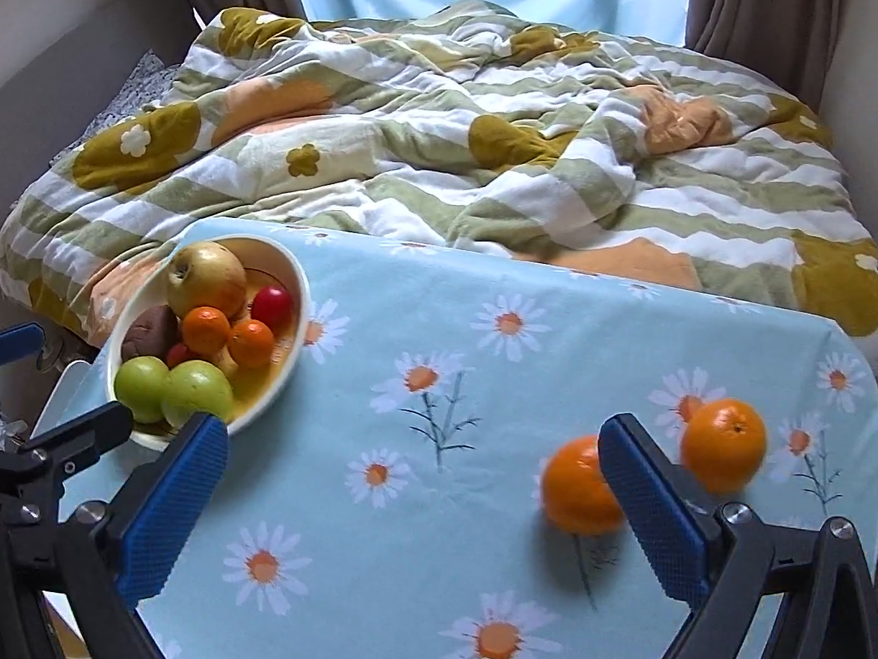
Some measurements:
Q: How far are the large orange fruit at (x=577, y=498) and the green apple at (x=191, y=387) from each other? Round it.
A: around 0.24 m
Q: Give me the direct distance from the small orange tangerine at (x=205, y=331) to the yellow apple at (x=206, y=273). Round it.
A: around 0.05 m
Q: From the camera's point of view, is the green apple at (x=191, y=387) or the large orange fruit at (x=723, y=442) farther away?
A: the green apple
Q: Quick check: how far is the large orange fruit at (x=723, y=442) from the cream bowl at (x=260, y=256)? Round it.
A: around 0.37 m
